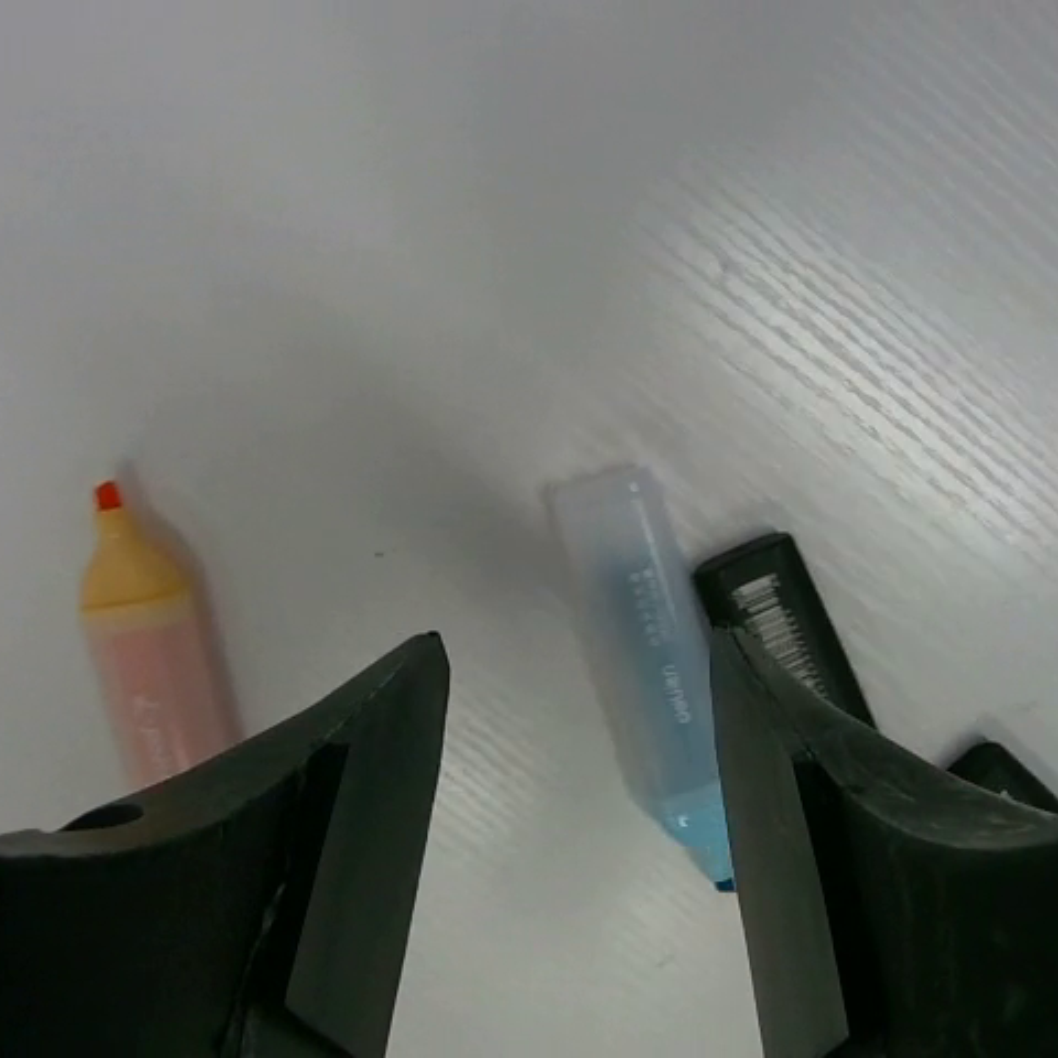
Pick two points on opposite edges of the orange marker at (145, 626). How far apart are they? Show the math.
Physical span ≈ 2.3 cm
Endpoints: (90, 644), (195, 611)
Span in the image = √((195 − 90)² + (644 − 611)²) = 110 px
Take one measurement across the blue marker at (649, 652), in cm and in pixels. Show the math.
Physical span ≈ 10.0 cm
Endpoints: (602, 475), (709, 876)
Span in the image = √((709 − 602)² + (876 − 475)²) = 415 px
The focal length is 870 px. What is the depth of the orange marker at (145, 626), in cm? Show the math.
Depth = focal length × physical span ÷ span in the image = 870 × 2.3 ÷ 110 = 18.2 cm
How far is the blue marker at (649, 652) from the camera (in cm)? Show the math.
Depth = focal length × physical span ÷ span in the image = 870 × 10.0 ÷ 415 = 21.0 cm
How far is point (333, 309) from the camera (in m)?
0.18
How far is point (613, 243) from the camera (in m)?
0.18
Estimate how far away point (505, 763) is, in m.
0.21
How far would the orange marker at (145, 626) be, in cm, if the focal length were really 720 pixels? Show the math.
Depth = focal length × physical span ÷ span in the image = 720 × 2.3 ÷ 110 = 15.1 cm
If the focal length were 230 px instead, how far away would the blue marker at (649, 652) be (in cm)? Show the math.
Depth = focal length × physical span ÷ span in the image = 230 × 10.0 ÷ 415 = 5.5 cm
